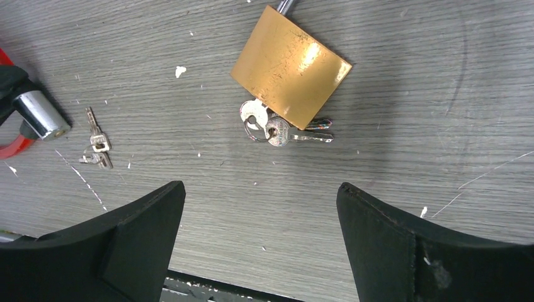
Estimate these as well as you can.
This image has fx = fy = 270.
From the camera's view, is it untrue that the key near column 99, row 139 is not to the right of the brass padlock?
no
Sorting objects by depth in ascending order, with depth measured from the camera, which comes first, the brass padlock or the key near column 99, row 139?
the brass padlock
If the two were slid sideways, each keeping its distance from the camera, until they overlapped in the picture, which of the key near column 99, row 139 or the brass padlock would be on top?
the brass padlock
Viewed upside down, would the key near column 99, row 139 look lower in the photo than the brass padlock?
no
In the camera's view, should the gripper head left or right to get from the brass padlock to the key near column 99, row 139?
left
